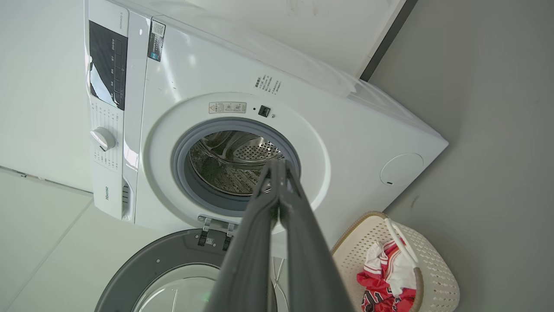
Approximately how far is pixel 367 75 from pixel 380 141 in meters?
0.628

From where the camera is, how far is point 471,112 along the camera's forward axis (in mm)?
522

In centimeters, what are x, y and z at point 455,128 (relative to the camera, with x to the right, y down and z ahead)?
(47.5, -6.9, 54.9)

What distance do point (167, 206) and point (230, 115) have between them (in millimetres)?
355

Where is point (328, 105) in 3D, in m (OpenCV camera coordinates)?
(0.113, -0.102, 0.451)

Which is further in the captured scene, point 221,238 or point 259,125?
point 221,238

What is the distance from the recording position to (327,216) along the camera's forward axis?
0.654 metres

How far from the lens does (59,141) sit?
1171mm

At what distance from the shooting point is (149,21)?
1.188ft

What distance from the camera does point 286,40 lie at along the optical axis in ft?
3.019

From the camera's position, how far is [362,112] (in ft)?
1.519

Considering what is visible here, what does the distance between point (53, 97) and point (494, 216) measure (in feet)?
5.646

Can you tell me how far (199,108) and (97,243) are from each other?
1248 millimetres

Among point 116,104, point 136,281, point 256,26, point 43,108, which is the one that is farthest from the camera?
point 43,108

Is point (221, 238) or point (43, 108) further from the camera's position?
point (43, 108)

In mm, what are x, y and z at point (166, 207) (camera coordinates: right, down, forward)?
(-319, 158, 627)

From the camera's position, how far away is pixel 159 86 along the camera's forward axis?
16.72 inches

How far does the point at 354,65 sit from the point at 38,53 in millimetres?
1437

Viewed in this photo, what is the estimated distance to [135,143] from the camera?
1.654ft

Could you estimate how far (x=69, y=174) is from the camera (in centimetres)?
130.6

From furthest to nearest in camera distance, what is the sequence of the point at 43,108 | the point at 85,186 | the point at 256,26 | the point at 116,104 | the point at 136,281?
the point at 85,186 > the point at 43,108 > the point at 256,26 > the point at 136,281 > the point at 116,104

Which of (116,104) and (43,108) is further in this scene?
(43,108)

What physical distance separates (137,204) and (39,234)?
1037 millimetres
